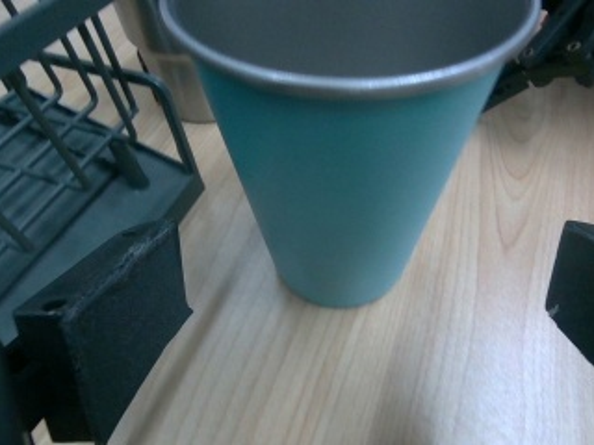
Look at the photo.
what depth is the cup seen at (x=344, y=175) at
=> 3.5 in
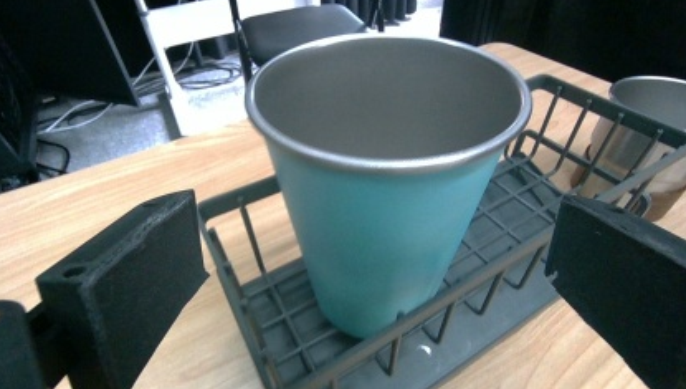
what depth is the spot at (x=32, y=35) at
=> 53.9 in
